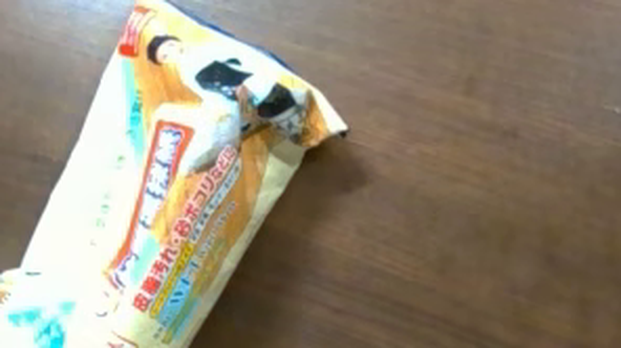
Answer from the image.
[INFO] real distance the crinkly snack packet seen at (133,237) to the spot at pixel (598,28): 24.7 centimetres
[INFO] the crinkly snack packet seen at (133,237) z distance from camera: 31.9 centimetres
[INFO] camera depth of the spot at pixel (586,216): 31.9 centimetres
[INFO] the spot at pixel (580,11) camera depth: 34.4 centimetres
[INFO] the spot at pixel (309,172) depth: 34.4 centimetres
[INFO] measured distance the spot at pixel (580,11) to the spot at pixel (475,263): 13.5 centimetres
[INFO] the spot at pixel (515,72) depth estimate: 34.2 centimetres
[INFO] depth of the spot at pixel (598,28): 34.1 centimetres
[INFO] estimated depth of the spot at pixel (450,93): 34.4 centimetres
